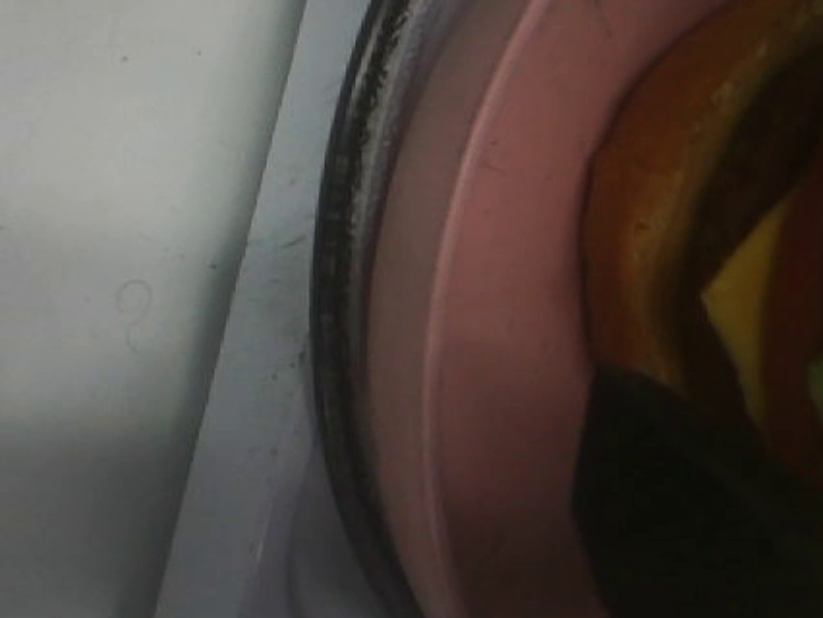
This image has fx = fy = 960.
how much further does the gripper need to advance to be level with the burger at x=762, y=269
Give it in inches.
roughly 1.7 inches
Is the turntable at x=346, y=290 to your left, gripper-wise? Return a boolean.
false
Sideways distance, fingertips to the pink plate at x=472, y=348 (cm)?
3.9 centimeters right
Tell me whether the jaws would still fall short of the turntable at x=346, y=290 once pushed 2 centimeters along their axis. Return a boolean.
true
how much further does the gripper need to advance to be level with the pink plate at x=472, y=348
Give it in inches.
roughly 2.4 inches
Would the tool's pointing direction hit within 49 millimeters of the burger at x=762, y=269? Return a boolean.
false
